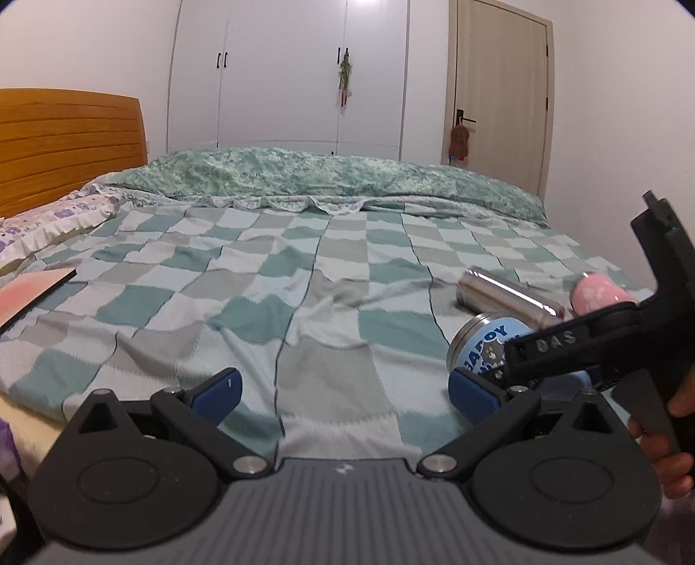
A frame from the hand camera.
Depth-wise, which is further back, pixel (486, 178) or pixel (382, 48)?
Answer:
pixel (382, 48)
Depth-wise, which is further back, pixel (491, 182) or pixel (549, 210)?
Answer:
pixel (549, 210)
Depth-wise, which is further back, pixel (472, 250) or pixel (268, 253)?
Answer:
pixel (472, 250)
